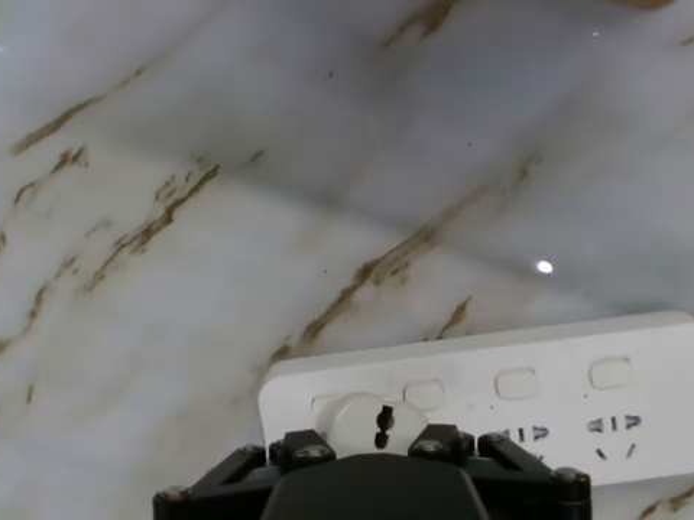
Is point [434, 317] at less than 52 centimeters from the camera?

yes

In terms of distance to the camera, which is greater: point [155, 436] or point [522, 370]?

point [155, 436]

Depth reading at point [529, 441]? [centimeters] Just the number.

29.8

Not the pixel distance, the real one: how far is point [522, 370] from point [155, 436]? [centimeters] Just the number.

18.6

